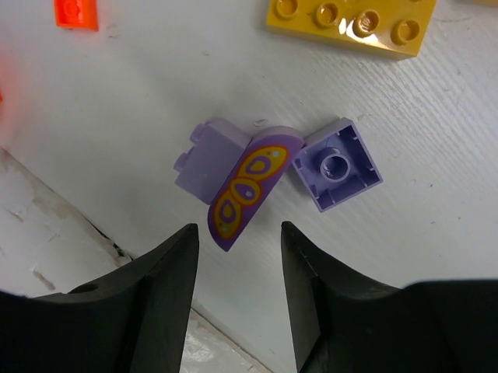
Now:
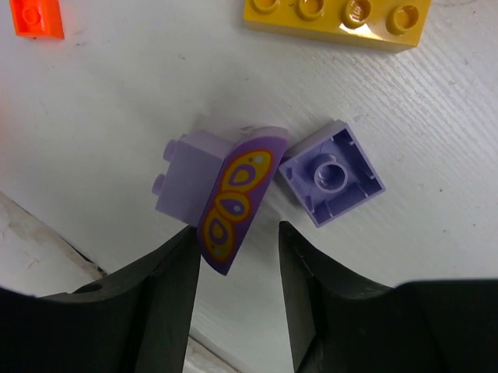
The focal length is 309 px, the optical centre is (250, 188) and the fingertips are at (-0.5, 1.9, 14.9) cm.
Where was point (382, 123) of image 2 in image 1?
[382, 122]
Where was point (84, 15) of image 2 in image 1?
[118, 10]
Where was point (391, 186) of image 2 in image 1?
[387, 179]
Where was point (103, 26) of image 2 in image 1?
[135, 22]
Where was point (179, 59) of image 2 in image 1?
[202, 55]
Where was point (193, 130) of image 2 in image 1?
[213, 118]
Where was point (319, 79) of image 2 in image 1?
[328, 80]
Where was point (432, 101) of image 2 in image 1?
[427, 105]
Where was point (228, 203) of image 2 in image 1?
[241, 188]
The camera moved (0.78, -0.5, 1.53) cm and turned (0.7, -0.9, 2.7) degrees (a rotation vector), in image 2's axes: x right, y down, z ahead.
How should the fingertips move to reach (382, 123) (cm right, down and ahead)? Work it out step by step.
In image 1: (382, 122)
Lens distortion: small
Without the rotation = (382, 122) rotated by (-0.7, 0.9, -2.7) degrees = (384, 119)
Disparity in y = 119 − 123 = -4 px, too small to triangulate
Estimated depth ≈ 13.5 cm
Right of the camera = (x − centre x) × depth ÷ focal length = (382 − 250) × 13.5 ÷ 309 = 5.8 cm
Down from the camera = (y − centre y) × depth ÷ focal length = (123 − 188) × 13.5 ÷ 309 = -2.8 cm
Offset = (right, down, depth) − fingertips = (5.8, -2.8, 13.5) − (-0.5, 1.9, 14.9) = (6.3, -4.7, -1.4) cm
If I closed now, would that point be between the fingertips? no
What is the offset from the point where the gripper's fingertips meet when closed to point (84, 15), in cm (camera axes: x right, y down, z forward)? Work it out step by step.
In image 1: (118, 10)
Lens distortion: small
Without the rotation = (118, 10) rotated by (-0.7, 0.9, -2.7) degrees = (117, 22)
Disparity in x = 117 − 84 = 33 px
Pixels from centre = 117 − 250 = -133 px
Depth = (focal length × move right − pixels from centre × move ahead) ÷ disparity = (309 × 0.78 − (-133) × 1.53) ÷ 33 = (241.02 − (-203.49)) ÷ 33 = 444.51 ÷ 33 = 13.5 cm
Right of the camera ≈ -7.4 cm
Down from the camera ≈ -7.7 cm
Offset = (right, down, depth) − fingertips = (-7.4, -7.7, 13.5) − (-0.5, 1.9, 14.9) = (-6.9, -9.6, -1.4) cm
If I closed now, would that point be between the fingertips? no
